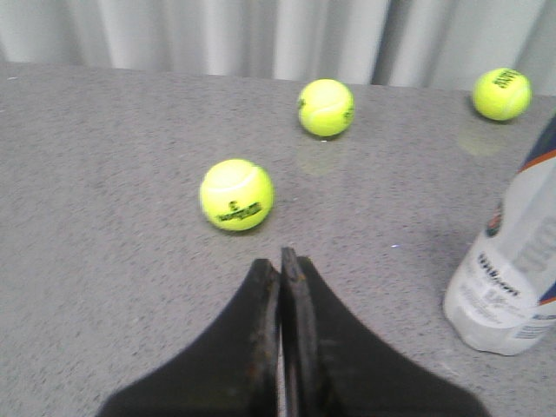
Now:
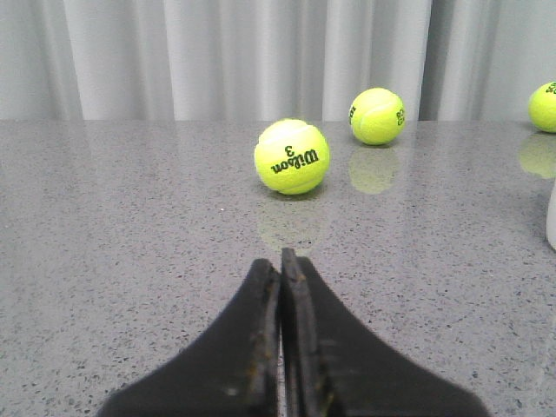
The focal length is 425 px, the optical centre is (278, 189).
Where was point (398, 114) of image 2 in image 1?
[346, 114]
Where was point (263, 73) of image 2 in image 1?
[211, 26]
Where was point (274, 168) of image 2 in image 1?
[219, 217]
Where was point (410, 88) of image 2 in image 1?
[367, 52]
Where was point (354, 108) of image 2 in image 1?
[303, 101]
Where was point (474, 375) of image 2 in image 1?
out of view
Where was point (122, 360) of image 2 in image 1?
out of view
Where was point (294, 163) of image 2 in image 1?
[239, 216]
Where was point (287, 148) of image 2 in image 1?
[231, 203]
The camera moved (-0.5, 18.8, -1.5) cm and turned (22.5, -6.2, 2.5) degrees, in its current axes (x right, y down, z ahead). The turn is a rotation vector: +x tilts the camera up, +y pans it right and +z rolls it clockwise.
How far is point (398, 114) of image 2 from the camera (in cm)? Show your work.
In image 1: (346, 114)
Lens distortion: small
Corrected for the turn = (346, 114) rotated by (-22.5, 6.2, -2.5) degrees = (396, 279)
Parallax in y = 279 − 114 = 165 px
Pixels from centre = 279 − 189 = 90 px
Depth = (focal length × move down − pixels from centre × move ahead) ÷ parallax = (425 × 18.8 − 90 × (-1.5)) ÷ 165 = (7990 − (-135)) ÷ 165 = 8125 ÷ 165 = 49.2 cm
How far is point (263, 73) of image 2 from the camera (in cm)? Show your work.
In image 1: (211, 26)
Lens distortion: small
Corrected for the turn = (211, 26) rotated by (-22.5, 6.2, -2.5) degrees = (258, 203)
Parallax in y = 203 − 73 = 130 px
Pixels from centre = 203 − 189 = 14 px
Depth = (focal length × move down − pixels from centre × move ahead) ÷ parallax = (425 × 18.8 − 14 × (-1.5)) ÷ 130 = (7990 − (-21)) ÷ 130 = 8011 ÷ 130 = 61.6 cm
